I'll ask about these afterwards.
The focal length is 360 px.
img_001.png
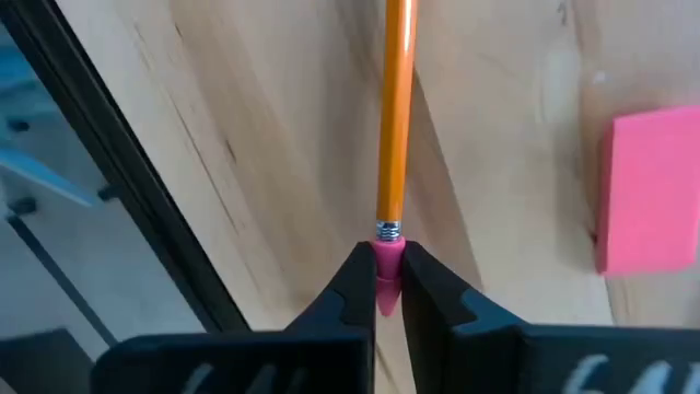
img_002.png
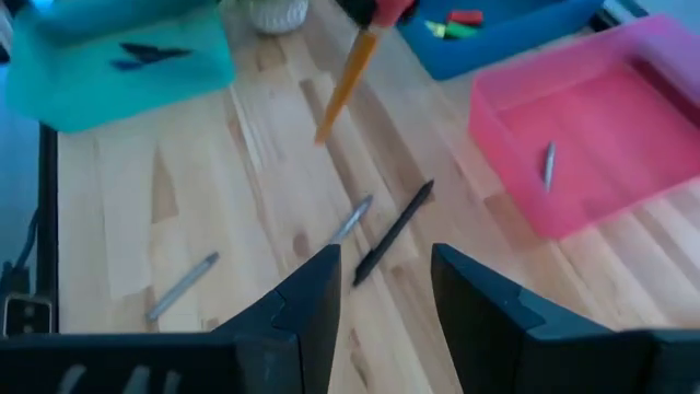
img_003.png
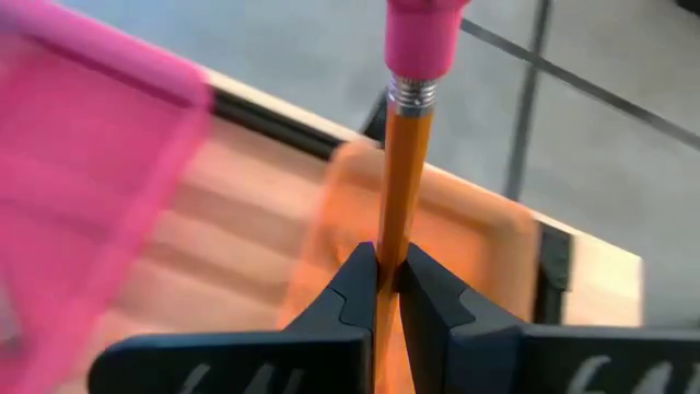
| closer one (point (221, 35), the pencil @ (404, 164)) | the pencil @ (404, 164) |
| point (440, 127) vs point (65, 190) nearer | point (65, 190) |
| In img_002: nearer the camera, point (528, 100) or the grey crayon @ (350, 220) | the grey crayon @ (350, 220) |
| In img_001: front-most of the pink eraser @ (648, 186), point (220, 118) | the pink eraser @ (648, 186) |
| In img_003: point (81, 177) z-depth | 29.2 centimetres |
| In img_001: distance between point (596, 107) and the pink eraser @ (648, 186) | 2.4 centimetres |
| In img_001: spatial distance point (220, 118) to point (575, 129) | 10.3 centimetres |
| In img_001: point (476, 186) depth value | 10.5 centimetres |
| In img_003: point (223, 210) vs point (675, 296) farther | point (675, 296) |
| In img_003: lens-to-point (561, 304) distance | 35.0 centimetres |
